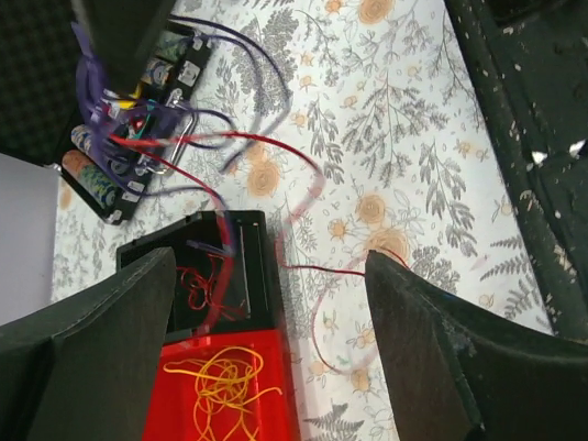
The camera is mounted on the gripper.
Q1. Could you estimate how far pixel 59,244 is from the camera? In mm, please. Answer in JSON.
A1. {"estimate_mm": 729}

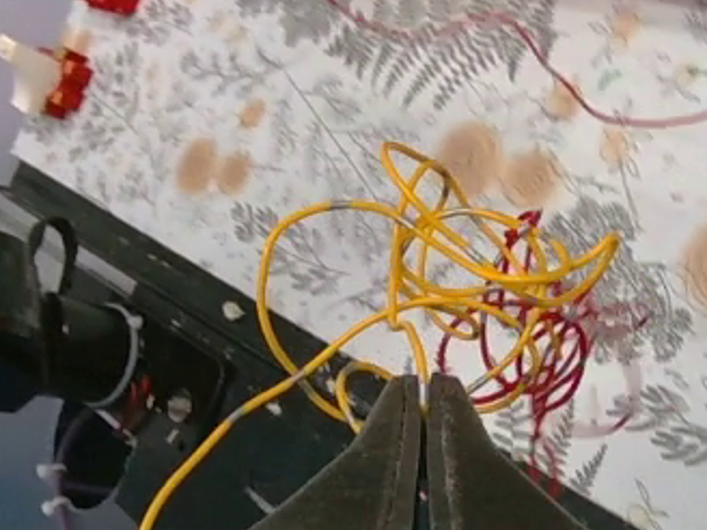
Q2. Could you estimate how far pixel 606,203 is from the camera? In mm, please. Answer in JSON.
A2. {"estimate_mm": 360}

